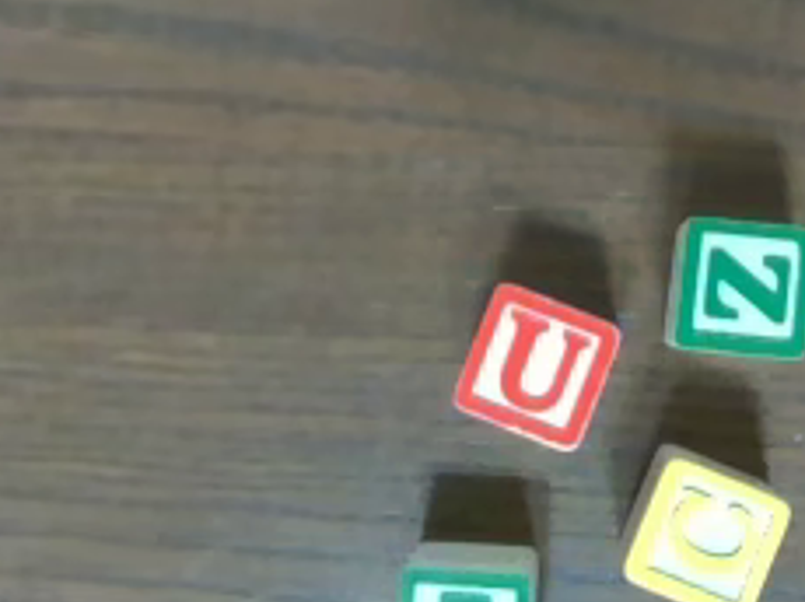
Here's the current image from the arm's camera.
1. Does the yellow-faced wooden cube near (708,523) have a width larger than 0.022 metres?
Yes
